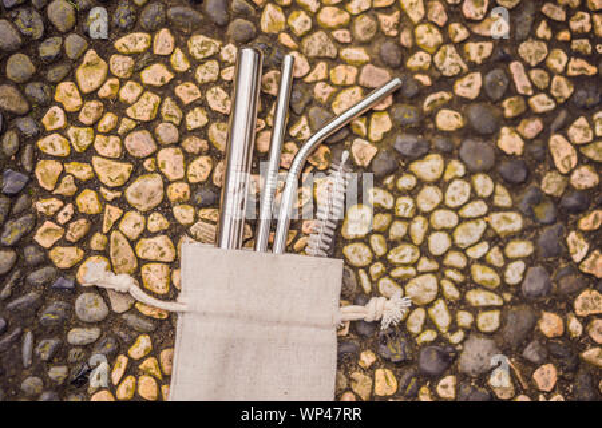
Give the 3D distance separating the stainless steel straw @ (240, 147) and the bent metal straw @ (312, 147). 38 millimetres
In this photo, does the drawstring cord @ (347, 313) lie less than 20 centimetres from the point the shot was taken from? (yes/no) No
